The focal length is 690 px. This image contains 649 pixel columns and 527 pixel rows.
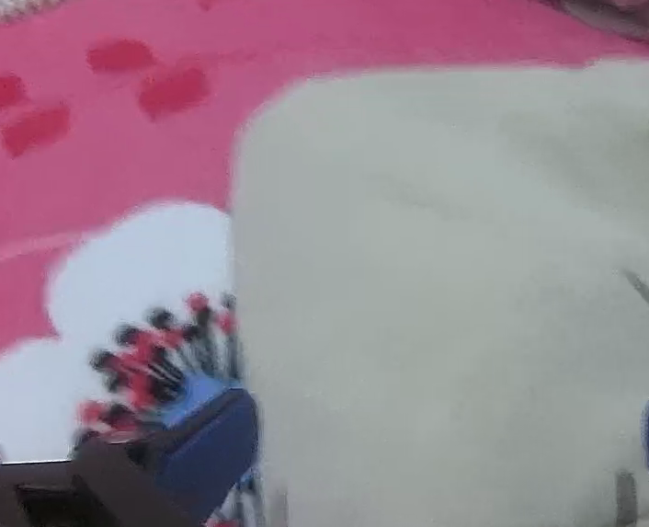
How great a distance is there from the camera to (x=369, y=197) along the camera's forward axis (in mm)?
243

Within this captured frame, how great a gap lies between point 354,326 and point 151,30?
325mm

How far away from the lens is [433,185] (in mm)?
243

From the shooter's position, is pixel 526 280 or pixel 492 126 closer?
pixel 526 280

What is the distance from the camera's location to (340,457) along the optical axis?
0.616ft

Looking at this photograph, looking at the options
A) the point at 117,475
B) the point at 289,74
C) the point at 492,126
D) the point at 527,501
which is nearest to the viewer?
the point at 117,475

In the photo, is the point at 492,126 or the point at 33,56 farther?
the point at 33,56

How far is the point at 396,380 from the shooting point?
0.198 m

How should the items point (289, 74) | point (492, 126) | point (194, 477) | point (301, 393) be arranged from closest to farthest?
point (194, 477) → point (301, 393) → point (492, 126) → point (289, 74)

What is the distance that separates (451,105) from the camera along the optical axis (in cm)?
26.6

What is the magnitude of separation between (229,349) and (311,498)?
0.104 meters

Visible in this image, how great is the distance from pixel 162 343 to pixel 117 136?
0.147 metres

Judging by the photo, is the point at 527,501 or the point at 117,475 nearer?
the point at 117,475

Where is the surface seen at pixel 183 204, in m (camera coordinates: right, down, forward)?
(-0.070, -0.028, 0.334)

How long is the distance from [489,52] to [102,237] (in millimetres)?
260

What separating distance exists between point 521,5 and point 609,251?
0.301 metres

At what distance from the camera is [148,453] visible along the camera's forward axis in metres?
0.105

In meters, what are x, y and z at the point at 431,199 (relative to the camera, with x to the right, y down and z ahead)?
(0.038, -0.023, 0.240)

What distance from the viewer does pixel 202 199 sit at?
33.6 centimetres

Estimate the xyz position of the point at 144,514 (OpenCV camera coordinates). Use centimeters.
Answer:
(-2.3, 3.1, 8.0)

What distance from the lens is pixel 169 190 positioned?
34.1 centimetres

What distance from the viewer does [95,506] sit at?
85 millimetres

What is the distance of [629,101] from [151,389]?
0.753 ft
